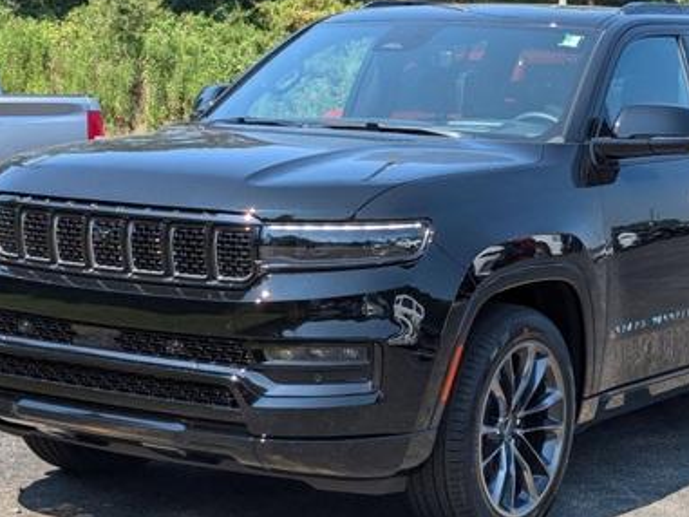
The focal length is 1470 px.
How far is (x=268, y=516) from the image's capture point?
5292mm

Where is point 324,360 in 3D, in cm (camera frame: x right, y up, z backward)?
(-6, -31, -441)

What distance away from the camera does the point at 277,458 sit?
175 inches

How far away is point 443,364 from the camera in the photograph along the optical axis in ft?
15.0

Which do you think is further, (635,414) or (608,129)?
(635,414)

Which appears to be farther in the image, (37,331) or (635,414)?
(635,414)

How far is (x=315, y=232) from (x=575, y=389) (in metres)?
1.44

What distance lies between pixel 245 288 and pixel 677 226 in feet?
6.83

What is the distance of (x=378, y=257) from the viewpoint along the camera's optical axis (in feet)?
14.6

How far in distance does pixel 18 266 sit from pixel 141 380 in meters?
0.63

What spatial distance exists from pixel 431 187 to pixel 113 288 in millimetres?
1039

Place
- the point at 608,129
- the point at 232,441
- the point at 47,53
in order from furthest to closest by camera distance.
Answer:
the point at 47,53
the point at 608,129
the point at 232,441

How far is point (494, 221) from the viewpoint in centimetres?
477

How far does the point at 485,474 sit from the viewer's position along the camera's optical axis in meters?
4.93

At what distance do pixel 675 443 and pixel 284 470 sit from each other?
8.88 ft

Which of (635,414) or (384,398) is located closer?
(384,398)

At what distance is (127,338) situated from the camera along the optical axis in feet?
15.0

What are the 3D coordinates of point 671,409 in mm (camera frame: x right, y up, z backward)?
(1660, -767, -7382)

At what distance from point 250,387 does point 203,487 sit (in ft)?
4.50

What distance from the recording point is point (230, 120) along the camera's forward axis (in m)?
6.07

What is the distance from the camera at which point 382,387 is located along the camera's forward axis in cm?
445

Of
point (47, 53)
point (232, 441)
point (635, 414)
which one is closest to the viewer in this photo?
point (232, 441)

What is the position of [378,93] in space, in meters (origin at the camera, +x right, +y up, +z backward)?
(0.14, 0.67, -5.93)
